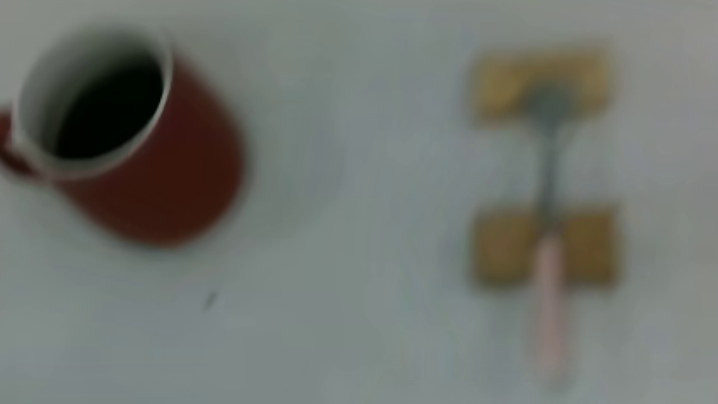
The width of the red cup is 11.3 cm.
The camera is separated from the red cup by 47.1 cm.
